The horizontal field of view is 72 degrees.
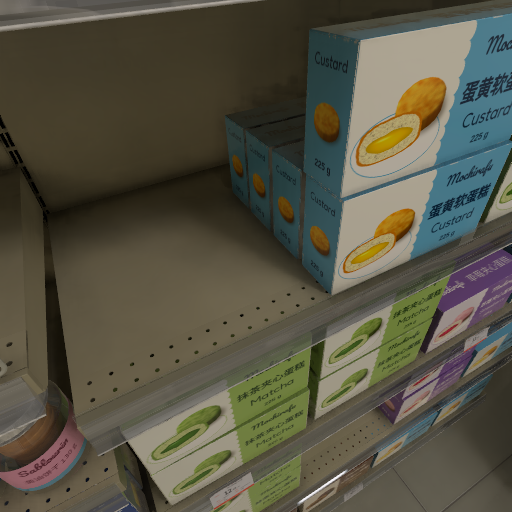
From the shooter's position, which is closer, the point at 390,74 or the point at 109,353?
the point at 390,74

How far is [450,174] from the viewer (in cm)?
37.0

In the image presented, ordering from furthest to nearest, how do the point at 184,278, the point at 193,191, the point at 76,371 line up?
1. the point at 193,191
2. the point at 184,278
3. the point at 76,371

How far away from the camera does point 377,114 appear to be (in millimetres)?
283

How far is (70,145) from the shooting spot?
52.0cm

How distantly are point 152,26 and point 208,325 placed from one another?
0.415 meters

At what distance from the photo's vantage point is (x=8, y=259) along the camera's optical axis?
13.57 inches

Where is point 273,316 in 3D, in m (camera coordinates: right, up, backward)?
(0.019, -0.065, -0.380)

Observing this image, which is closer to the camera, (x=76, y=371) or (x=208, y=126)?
(x=76, y=371)

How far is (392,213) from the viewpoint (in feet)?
1.186

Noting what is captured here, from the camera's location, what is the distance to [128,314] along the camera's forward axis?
39.3cm

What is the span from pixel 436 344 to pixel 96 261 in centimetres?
62.5

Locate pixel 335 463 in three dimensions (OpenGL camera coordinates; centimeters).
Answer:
(18.7, -48.7, -82.9)

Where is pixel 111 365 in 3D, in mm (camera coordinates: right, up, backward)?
(-141, -107, -344)

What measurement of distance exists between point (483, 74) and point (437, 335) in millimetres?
481

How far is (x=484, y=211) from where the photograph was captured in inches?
18.74

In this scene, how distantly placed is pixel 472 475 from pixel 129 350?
1.366 m

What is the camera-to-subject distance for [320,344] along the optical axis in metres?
0.476

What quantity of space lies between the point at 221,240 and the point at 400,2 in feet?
1.853

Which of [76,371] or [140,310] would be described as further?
[140,310]

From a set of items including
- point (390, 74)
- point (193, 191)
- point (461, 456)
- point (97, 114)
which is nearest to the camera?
point (390, 74)

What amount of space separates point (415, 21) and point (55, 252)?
0.485 meters

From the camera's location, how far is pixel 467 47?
0.287 meters
